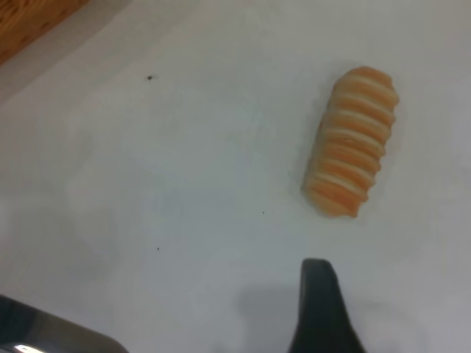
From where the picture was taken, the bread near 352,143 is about 0.40 metres away.
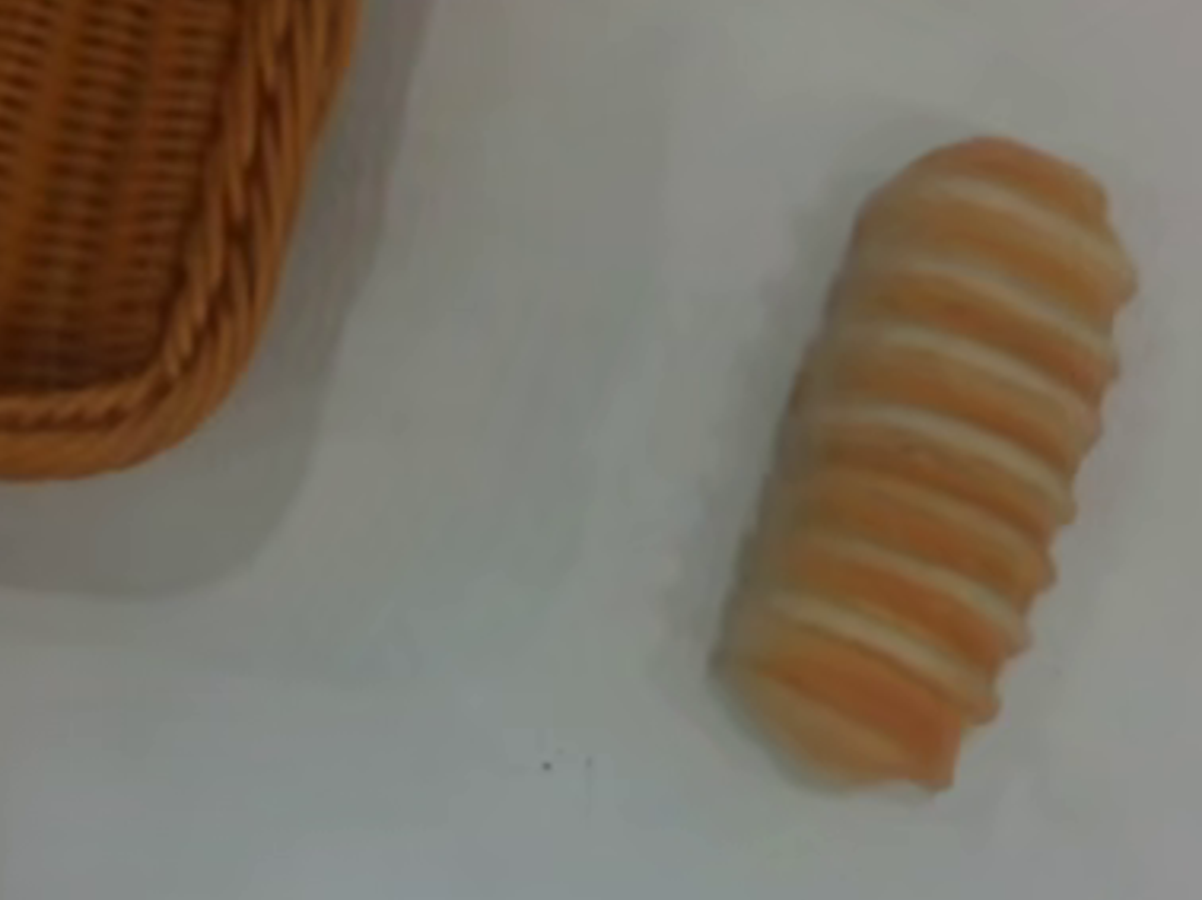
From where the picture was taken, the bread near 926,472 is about 0.40 metres away.
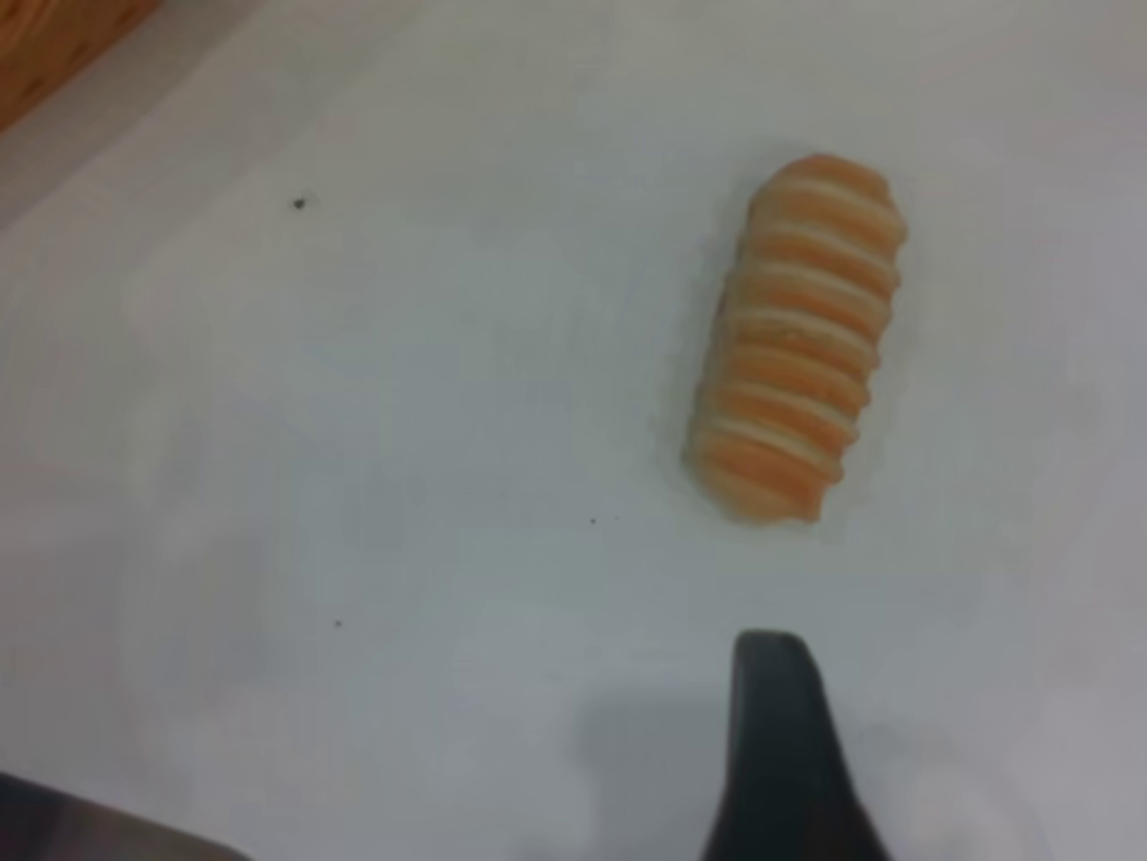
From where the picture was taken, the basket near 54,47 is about 0.42 metres away.
